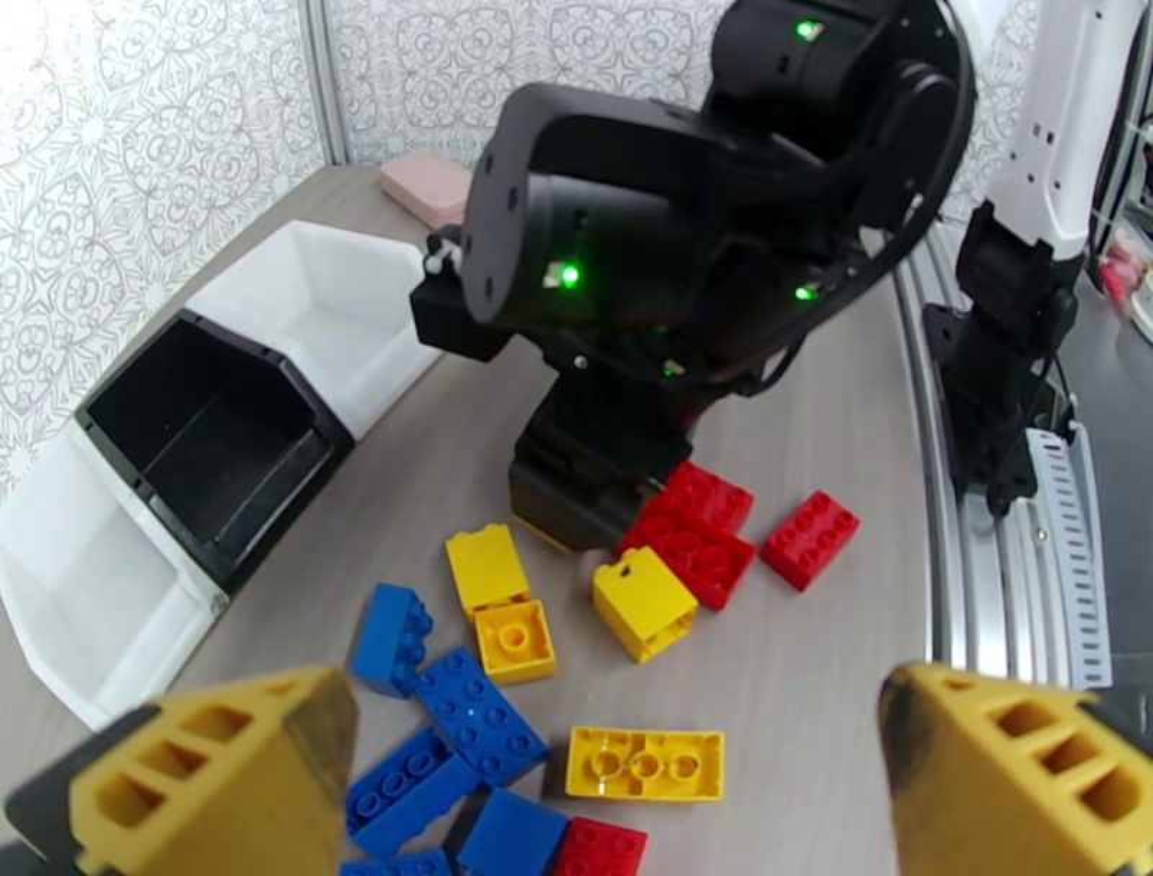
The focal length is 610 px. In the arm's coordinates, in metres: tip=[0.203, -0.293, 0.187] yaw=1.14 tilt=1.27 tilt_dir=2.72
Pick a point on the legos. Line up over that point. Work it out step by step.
Legos: at (646, 764)
Spot straight below the gripper: (616, 820)
Gap right in the image ≈ 0.013 m
Gap up in the image ≈ 0.025 m
Image right, in the arm's axes = (cos(yaw), sin(yaw)) = (cos(1.14), sin(1.14)) = (0.418, 0.909)
Image up, in the arm's axes = (-sin(yaw), cos(yaw)) = (-0.909, 0.418)
Move = gap right * image right + gap up * image up = 0.013 * (0.418, 0.909) + 0.025 * (-0.909, 0.418) = (-0.017, 0.022) m
Goal = tip + move = (0.203, -0.293) + (-0.017, 0.022) = (0.186, -0.271) m
Distance to move = sqrt((-0.017)^2 + 0.022^2) = 0.028 m
Already lined up (within 0.02 m)? 0.028 >= 0.02, so no
